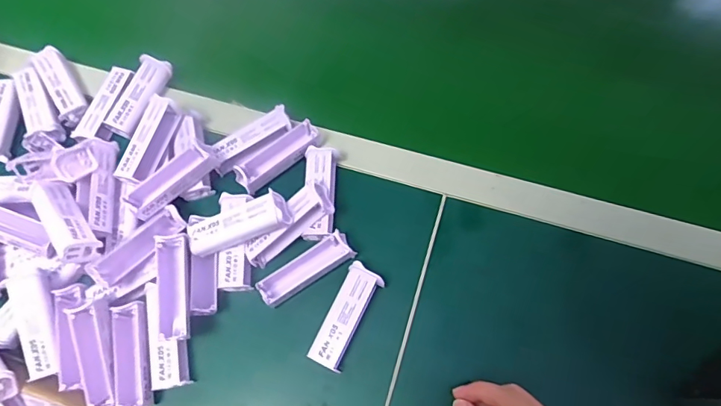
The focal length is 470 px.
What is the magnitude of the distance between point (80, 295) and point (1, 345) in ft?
0.277

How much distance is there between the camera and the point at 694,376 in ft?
1.471

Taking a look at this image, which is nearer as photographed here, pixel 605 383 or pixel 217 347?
pixel 217 347

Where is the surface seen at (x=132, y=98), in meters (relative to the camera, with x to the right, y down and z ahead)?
(-0.268, -0.123, 0.558)

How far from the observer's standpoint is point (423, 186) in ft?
1.739

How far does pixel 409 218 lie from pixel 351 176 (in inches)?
3.22

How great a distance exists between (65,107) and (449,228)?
47.4cm

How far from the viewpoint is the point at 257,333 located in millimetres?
486

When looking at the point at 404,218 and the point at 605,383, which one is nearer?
the point at 404,218

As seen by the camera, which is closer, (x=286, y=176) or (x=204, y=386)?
(x=204, y=386)

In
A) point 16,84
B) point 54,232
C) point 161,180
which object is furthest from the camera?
point 16,84

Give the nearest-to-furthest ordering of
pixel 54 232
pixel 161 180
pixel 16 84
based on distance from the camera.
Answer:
pixel 54 232 < pixel 161 180 < pixel 16 84

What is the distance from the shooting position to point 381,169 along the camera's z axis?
0.542 meters

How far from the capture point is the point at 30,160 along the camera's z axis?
52.7 centimetres

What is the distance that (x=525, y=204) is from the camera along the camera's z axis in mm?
516

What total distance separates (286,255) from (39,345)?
24.8 centimetres

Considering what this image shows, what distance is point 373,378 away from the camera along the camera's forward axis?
0.454m

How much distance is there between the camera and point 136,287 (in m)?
0.475

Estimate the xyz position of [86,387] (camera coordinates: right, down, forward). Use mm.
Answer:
(-255, 172, 441)

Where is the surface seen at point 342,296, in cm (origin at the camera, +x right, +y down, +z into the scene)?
(-1.8, 9.2, 46.5)

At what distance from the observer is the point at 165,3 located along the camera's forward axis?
1478 millimetres

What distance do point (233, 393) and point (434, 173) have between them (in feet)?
1.017

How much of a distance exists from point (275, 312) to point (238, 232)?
93 mm
